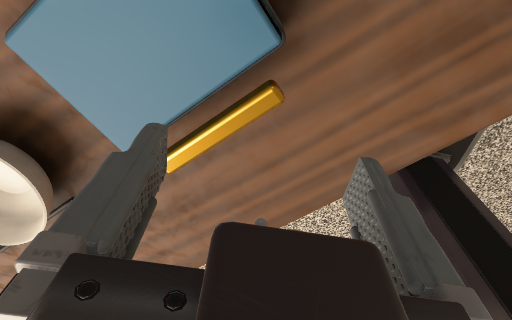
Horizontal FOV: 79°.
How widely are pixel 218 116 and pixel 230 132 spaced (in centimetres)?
1.7

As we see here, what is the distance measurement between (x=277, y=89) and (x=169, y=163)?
11.7cm

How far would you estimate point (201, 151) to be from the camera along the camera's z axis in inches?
10.67

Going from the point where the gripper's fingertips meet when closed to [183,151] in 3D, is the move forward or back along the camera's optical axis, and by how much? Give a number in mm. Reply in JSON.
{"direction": "forward", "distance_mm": 111}

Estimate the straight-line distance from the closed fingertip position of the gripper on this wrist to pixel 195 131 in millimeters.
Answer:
125

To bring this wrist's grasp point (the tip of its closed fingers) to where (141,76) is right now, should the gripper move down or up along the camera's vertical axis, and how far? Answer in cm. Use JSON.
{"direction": "up", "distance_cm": 6.8}

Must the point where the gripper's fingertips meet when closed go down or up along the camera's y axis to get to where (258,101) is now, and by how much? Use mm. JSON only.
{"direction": "up", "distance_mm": 48}

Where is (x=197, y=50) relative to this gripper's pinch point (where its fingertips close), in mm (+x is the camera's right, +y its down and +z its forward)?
(-46, -84, 73)

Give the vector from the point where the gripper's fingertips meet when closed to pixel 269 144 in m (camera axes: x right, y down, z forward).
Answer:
(0.012, -0.019, 0.183)

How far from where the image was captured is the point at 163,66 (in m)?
0.238

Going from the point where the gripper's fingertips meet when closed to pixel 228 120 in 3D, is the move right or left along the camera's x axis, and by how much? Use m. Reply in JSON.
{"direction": "left", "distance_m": 0.025}

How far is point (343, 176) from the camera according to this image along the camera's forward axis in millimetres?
363

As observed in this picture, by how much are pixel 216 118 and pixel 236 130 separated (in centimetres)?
1.9

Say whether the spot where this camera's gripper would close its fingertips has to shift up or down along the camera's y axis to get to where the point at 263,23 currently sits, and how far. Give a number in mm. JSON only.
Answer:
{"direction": "up", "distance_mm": 99}

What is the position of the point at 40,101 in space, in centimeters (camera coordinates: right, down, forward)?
(-22.2, -6.0, 31.8)

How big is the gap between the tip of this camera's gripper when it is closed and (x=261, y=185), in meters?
0.216

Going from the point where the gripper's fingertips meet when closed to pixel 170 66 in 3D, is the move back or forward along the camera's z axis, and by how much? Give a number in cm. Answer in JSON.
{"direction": "forward", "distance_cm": 7.9}

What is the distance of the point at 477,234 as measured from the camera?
0.678m

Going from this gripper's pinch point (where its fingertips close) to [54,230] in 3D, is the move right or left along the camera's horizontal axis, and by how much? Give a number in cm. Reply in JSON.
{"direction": "left", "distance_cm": 5.8}

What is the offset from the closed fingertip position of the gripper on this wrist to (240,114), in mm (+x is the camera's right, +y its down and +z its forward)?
(-15, -39, 92)
